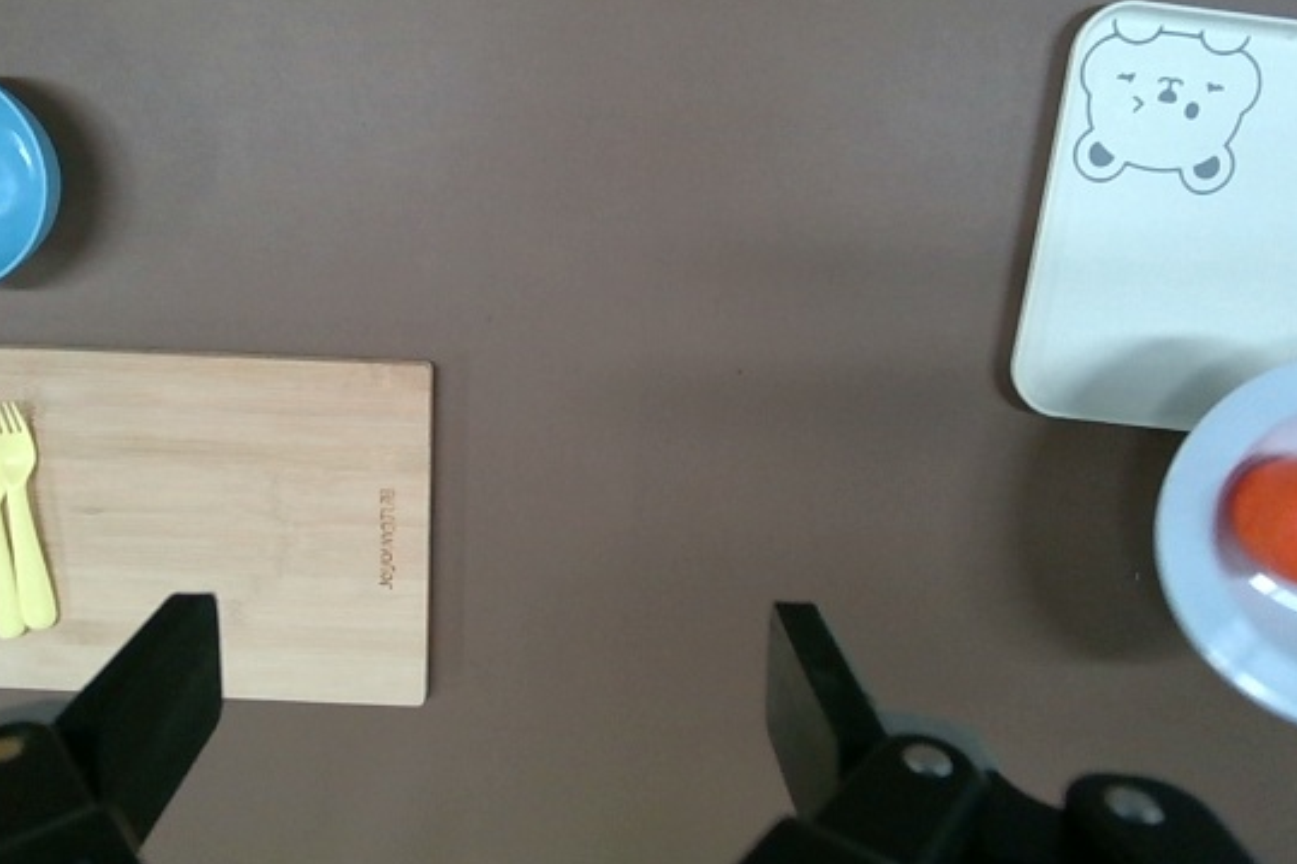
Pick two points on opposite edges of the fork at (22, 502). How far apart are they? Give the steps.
Physical span ≈ 15.3 cm
Opposite edges: (6, 403), (44, 626)
Span in the image = √((44 - 6)² + (626 - 403)²) = 226 px
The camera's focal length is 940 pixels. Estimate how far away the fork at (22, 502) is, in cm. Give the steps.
Distance = focal length · physical span / span in the image = 940 · 15.3 / 226 = 63.6 cm
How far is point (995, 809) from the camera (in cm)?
10.1
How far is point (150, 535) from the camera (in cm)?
61.7
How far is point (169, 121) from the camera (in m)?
0.590
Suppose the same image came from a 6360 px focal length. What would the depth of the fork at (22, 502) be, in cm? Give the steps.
Distance = focal length · physical span / span in the image = 6360 · 15.3 / 226 = 430.6 cm
